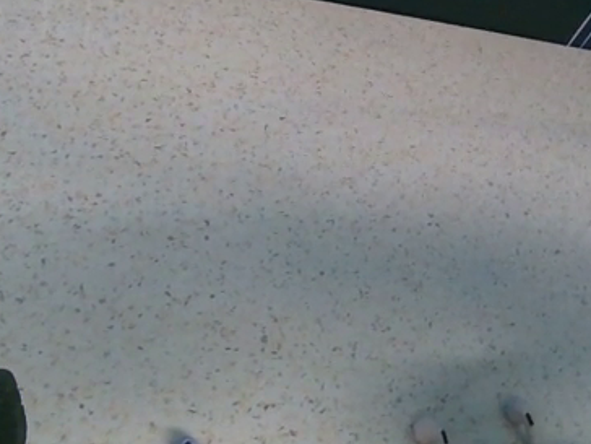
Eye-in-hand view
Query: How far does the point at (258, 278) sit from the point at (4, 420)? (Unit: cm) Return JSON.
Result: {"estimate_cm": 29.9}
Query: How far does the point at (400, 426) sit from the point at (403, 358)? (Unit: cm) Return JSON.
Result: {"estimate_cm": 4.2}
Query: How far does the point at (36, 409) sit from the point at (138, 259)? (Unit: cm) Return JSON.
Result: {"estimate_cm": 9.8}
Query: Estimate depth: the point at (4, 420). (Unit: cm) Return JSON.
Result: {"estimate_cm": 9.4}
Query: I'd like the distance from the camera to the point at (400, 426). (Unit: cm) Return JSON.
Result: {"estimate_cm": 36.3}
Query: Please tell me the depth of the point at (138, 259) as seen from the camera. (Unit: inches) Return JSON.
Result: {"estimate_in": 14.8}
